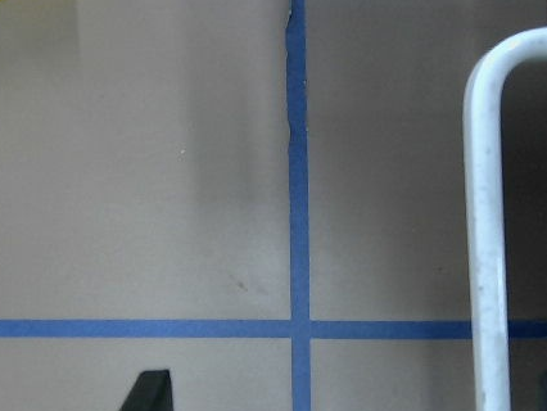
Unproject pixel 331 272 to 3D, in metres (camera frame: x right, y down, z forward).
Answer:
(0.031, 0.036, 0.317)

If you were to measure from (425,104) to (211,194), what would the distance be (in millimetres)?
122

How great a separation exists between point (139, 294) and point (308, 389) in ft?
0.35

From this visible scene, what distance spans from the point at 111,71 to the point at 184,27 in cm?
4.5

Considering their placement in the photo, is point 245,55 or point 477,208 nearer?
point 477,208

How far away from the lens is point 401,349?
0.32m

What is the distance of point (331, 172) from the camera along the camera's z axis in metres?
0.31

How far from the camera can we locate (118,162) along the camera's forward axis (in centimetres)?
32.0

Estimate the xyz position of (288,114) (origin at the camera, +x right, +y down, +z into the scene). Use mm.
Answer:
(8, -48, 312)

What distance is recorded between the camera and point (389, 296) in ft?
1.03

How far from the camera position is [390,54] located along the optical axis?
302mm

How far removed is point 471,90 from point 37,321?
269mm

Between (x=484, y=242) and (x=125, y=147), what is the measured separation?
205mm

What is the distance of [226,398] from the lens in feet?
1.07

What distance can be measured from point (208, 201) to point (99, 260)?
0.07 metres

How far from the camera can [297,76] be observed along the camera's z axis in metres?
0.31

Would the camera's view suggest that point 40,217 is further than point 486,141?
Yes

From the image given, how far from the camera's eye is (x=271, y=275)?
0.32 metres

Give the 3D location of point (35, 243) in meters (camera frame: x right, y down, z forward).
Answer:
(-0.130, 0.021, 0.330)

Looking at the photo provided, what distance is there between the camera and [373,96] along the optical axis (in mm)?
305

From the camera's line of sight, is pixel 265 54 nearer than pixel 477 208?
No
